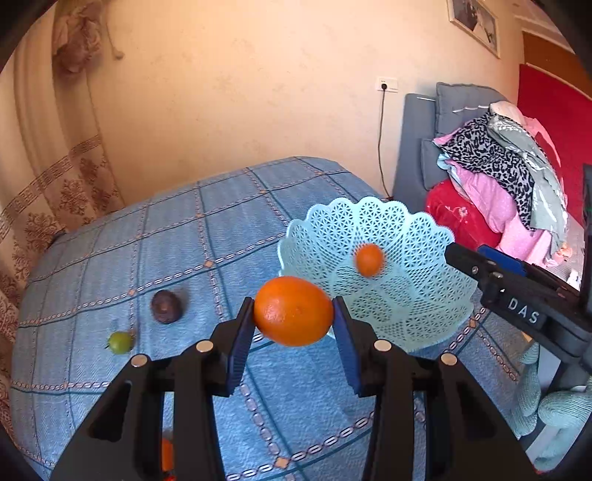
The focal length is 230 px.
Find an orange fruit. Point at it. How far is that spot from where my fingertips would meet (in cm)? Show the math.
Where the fingertips would meet: pixel (293, 303), depth: about 13.1 cm
Orange fruit: pixel (292, 313), depth: about 10.3 cm
Forward = object depth - fingertip depth = 10.3 - 13.1 = -2.8 cm
Right of the fingertips: about 0.0 cm
Down from the fingertips: about -0.3 cm
Distance = sqrt(forward^2 + right^2 + down^2) = sqrt((-2.8)^2 + 0.0^2 + (-0.3)^2) = 2.8 cm
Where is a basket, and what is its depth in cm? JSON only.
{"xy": [414, 304], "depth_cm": 22.8}
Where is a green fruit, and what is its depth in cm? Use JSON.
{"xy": [120, 343], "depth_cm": 18.8}
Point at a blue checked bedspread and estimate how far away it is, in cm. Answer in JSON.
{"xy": [202, 241], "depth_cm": 33.3}
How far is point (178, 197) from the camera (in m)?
0.447
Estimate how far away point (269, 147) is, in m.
1.081
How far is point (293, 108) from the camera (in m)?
0.992
